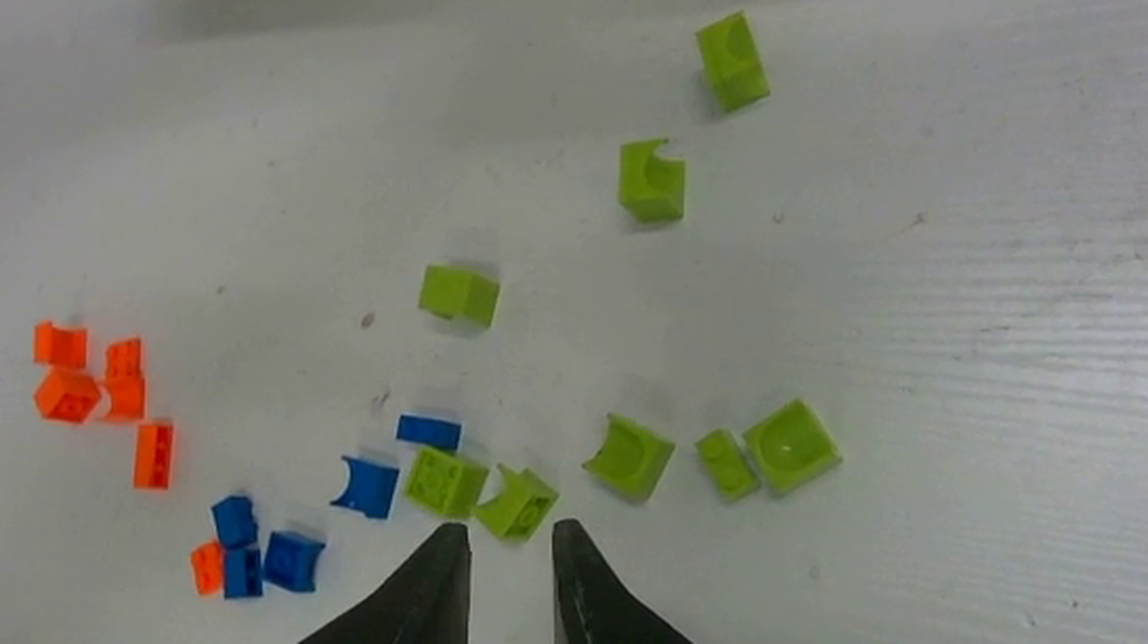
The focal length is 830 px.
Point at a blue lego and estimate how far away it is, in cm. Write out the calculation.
Position in the image: (370, 494)
Opposite edges: (359, 511), (372, 462)
Span in pixels = √((372 - 359)² + (511 - 462)²) = 51 px
Real span ≈ 1.5 cm
Depth = focal length · real span / span in pixels = 830 · 1.5 / 51 = 24.4 cm
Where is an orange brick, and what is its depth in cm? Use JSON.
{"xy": [66, 395], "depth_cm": 31.1}
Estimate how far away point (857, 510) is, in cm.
19.2
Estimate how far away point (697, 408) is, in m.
0.21
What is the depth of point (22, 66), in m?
0.38
